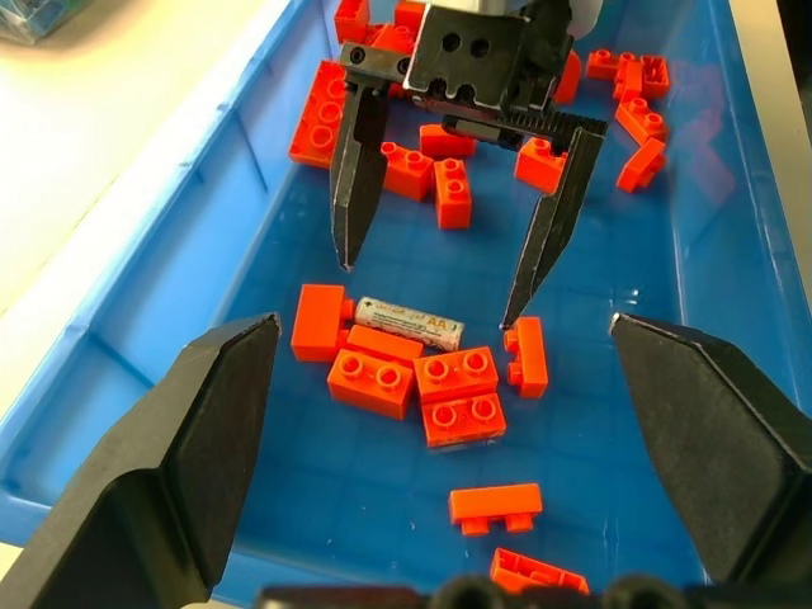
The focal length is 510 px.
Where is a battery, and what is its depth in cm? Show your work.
Pixel: (440, 333)
Endpoints: (357, 309), (459, 338)
Apparent size = √((459 - 357)² + (338 - 309)²) = 106 px
True size ≈ 4.4 cm
Depth = focal length · true size / apparent size = 510 · 4.4 / 106 = 21.2 cm
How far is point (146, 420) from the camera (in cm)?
6.2
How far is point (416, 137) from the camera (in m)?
0.28
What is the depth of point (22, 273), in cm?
24.0
